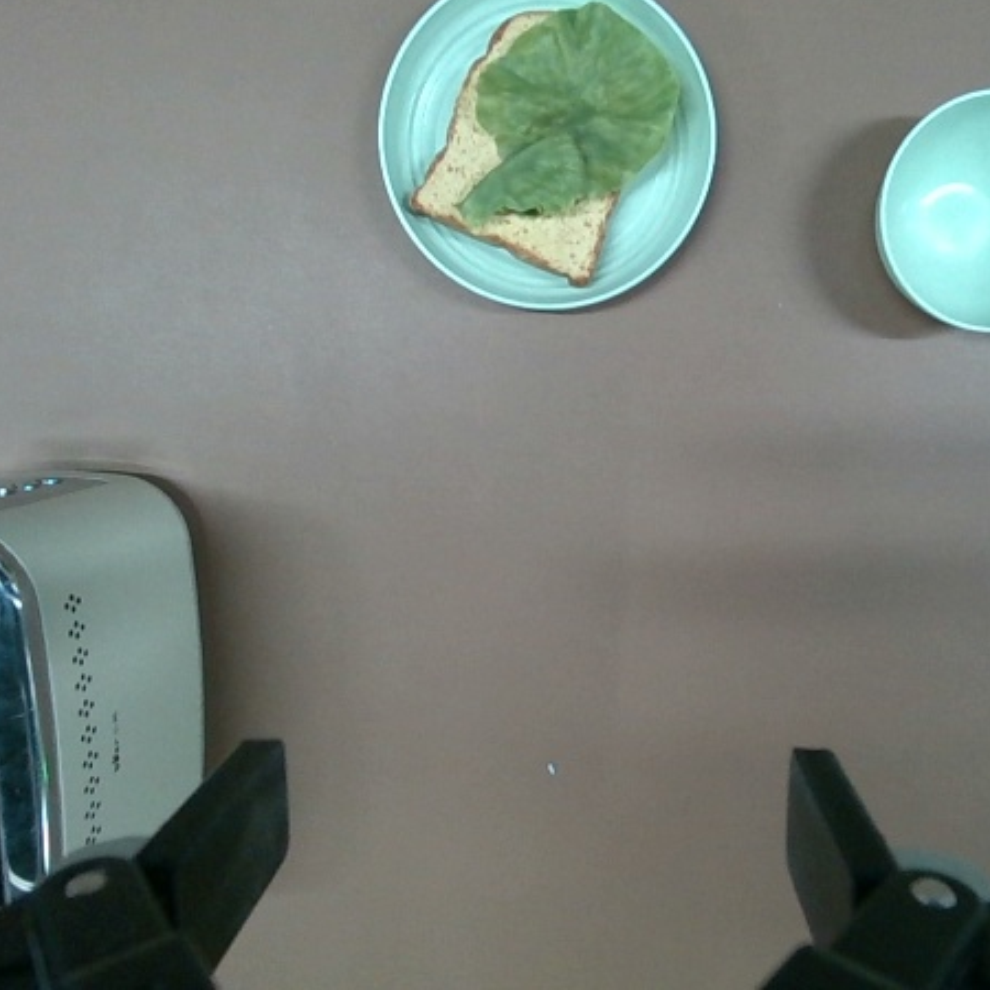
(1) Give the horizontal offset in the image from the fingertips to the light blue plate seen at (661,207).
Solution: right by 2.0in
(2) Is the light blue plate seen at (661,207) higher or lower than the gripper's aim point in the wrist camera, and by what distance?
Solution: up by 7.5in
(3) If we only count the gripper's forward direction, how far is the light blue plate seen at (661,207) from the fingertips?
Solution: 14.6in
